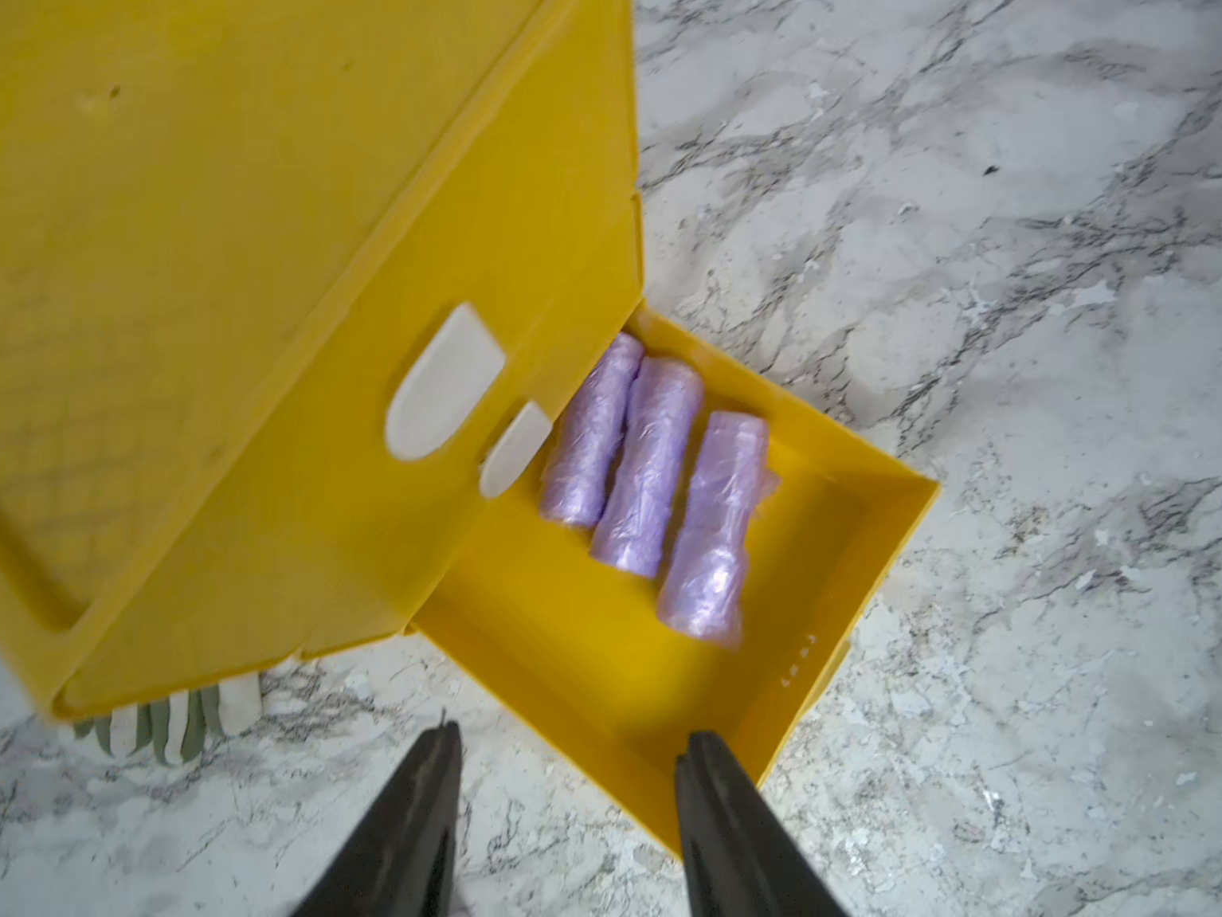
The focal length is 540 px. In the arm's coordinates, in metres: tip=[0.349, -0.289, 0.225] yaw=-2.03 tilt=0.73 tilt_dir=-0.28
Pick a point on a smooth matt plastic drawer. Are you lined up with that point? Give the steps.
Smooth matt plastic drawer: at (614, 682)
Where the gripper would land if lowered straight down: (618, 644)
Offset right in the picture: about -0.002 m
Offset up in the picture: about -0.018 m
Picture right, in the arm's axes = (cos(yaw), sin(yaw)) = (cos(-2.03), sin(-2.03)) = (-0.443, -0.896)
Picture up, in the arm's axes = (-sin(yaw), cos(yaw)) = (0.896, -0.443)
Move = offset right * picture right + offset up * picture up = -0.002 * (-0.443, -0.896) + (-0.018) * (0.896, -0.443) = (-0.015, 0.010) m
Target = tip + move = (0.349, -0.289) + (-0.015, 0.010) = (0.334, -0.279) m
Length of the move = sqrt((-0.015)^2 + 0.010^2) = 0.018 m
Lined up (within 0.02 m)? 0.018 < 0.02, so yes
